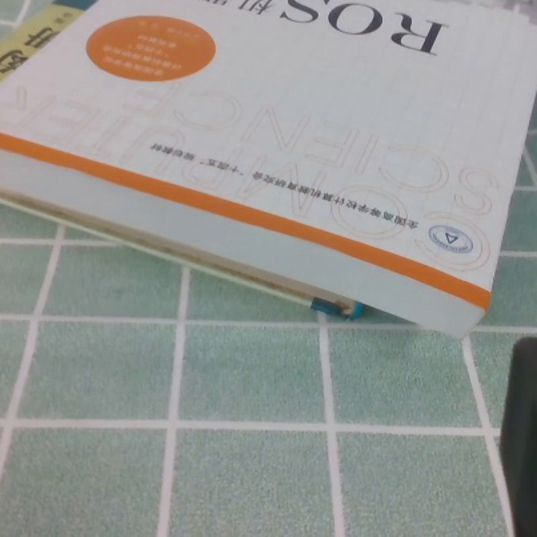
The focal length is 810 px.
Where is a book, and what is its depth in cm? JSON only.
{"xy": [248, 112], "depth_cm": 30.2}
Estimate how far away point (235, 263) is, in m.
0.275
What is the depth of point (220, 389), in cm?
25.0
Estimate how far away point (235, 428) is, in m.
0.239
